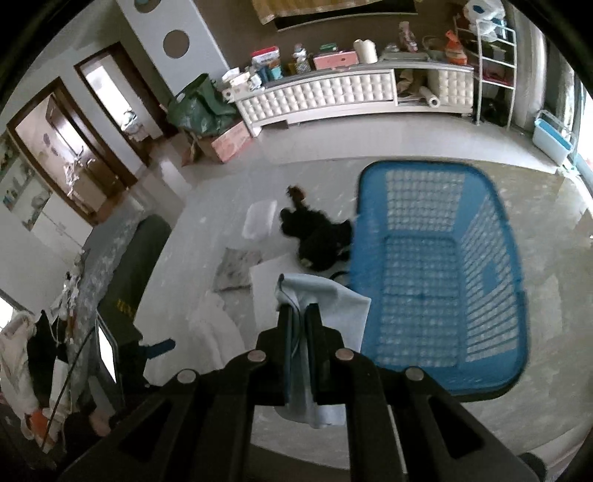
Between the pale blue cloth and pixel (209,207), which is at greater depth?
Pixel (209,207).
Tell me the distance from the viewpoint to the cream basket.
Not in the image.
